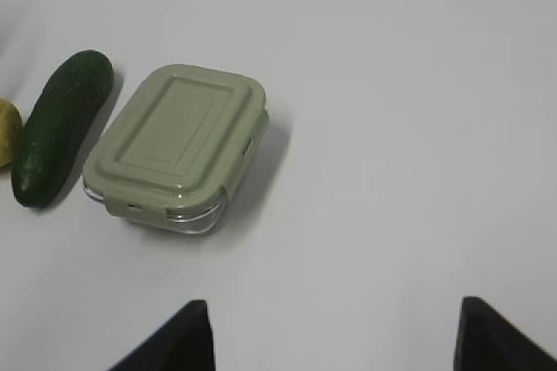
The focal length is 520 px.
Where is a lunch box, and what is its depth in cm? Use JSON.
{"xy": [168, 166], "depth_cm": 34.8}
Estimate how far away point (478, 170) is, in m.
0.433
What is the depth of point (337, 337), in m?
0.349
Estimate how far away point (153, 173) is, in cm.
34.7
